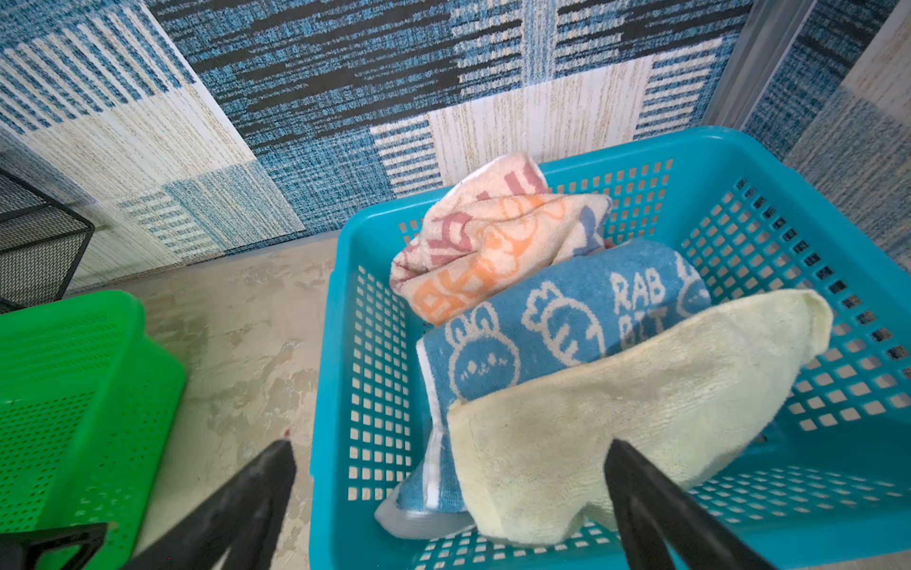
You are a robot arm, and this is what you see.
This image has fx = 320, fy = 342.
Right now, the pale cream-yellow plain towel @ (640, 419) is 11.9 centimetres from the gripper tips.
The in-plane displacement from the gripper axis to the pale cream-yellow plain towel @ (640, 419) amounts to 9.8 centimetres to the right and 4.4 centimetres down.
